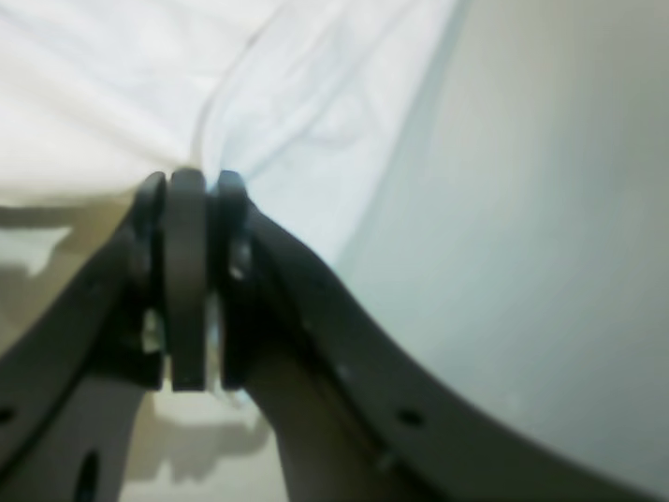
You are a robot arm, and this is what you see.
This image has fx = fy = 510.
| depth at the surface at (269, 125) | 180mm. |
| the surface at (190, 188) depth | 101mm. |
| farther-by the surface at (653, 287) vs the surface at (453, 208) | 56mm. |
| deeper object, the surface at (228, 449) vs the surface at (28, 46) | The surface at (228, 449). |
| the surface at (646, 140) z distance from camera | 278mm. |
